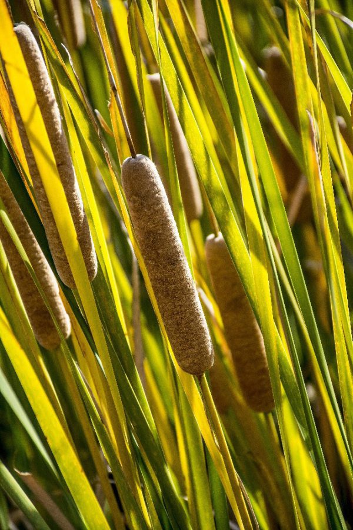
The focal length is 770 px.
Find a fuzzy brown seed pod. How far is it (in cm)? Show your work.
Pixel: (60, 162)
Opposite edges: (27, 26), (73, 287)
Size in pixels = √((73 − 27)² + (287 − 26)²) = 265 px
Actual size ≈ 17.5 cm
Depth = focal length × actual size / size in pixels = 770 × 17.5 / 265 = 50.8 cm
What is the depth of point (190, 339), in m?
0.505
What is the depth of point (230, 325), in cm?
64.3
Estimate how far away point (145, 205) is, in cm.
47.1
